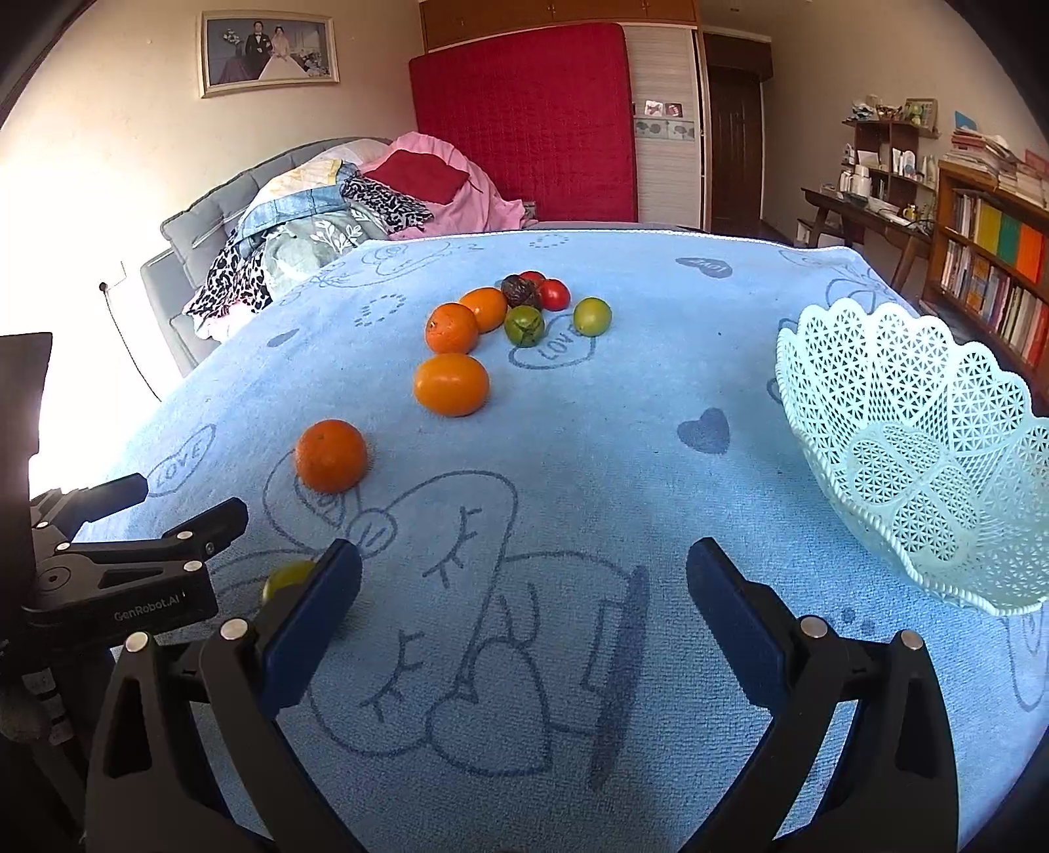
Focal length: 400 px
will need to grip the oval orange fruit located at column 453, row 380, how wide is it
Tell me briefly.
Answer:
Approximately 1.7 inches.
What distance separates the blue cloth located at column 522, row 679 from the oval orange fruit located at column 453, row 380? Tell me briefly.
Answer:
~6.1 inches
